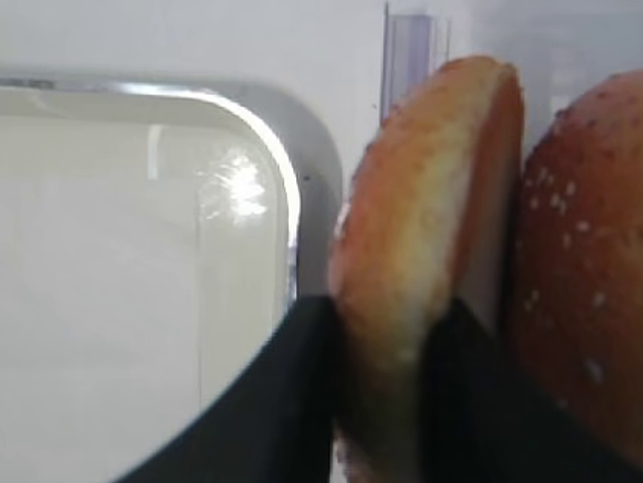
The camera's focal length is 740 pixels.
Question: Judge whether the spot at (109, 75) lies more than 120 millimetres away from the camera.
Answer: Yes

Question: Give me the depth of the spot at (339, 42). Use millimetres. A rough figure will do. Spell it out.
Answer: Two hundred one millimetres

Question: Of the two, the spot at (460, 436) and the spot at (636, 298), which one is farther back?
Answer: The spot at (636, 298)

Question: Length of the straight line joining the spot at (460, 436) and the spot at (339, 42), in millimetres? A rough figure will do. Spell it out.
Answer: One hundred thirty-nine millimetres

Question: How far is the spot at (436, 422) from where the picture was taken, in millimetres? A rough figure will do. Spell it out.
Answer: One hundred two millimetres

